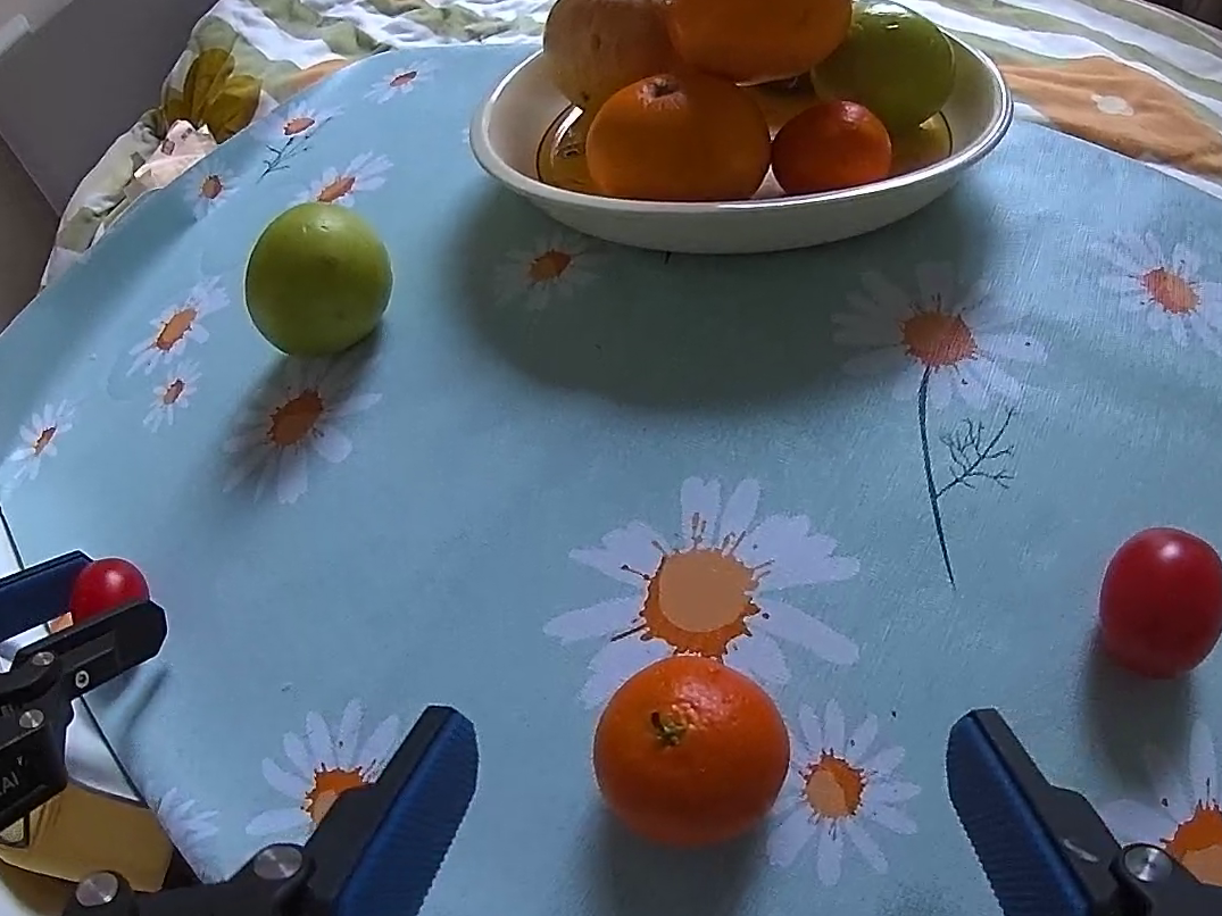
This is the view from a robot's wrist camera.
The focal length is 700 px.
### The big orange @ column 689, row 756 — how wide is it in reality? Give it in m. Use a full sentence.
Edge to edge, the big orange @ column 689, row 756 spans 0.034 metres.

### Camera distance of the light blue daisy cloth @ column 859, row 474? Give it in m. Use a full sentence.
The distance from the camera to the light blue daisy cloth @ column 859, row 474 comes out to 0.170 metres.

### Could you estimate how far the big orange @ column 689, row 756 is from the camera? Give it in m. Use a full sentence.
The distance from the camera to the big orange @ column 689, row 756 comes out to 0.113 metres.

